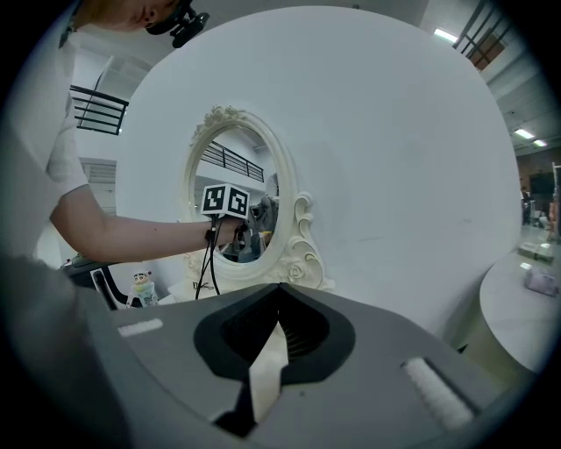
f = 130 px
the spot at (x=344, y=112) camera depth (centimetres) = 32.0
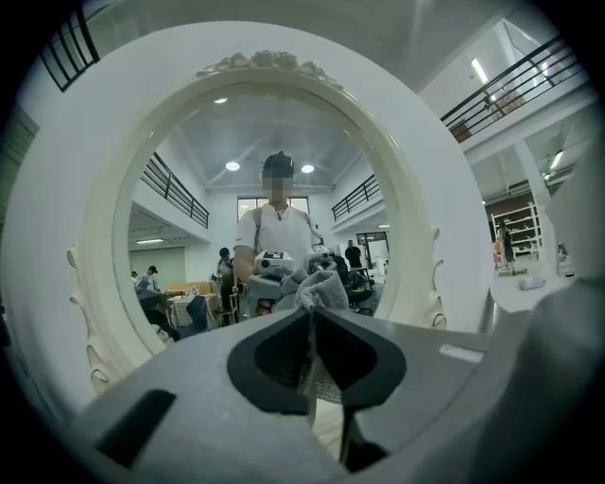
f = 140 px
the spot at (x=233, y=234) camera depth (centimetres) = 558.1
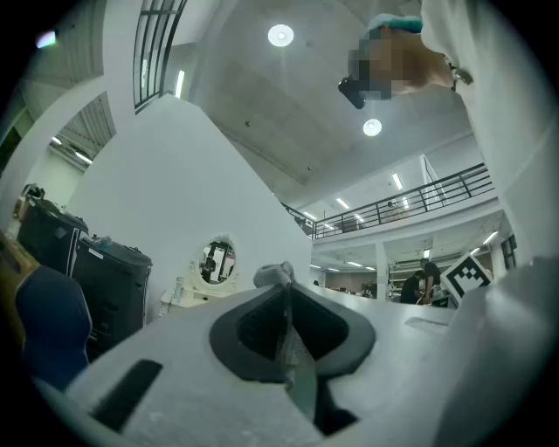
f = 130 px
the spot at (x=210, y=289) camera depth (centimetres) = 140.6
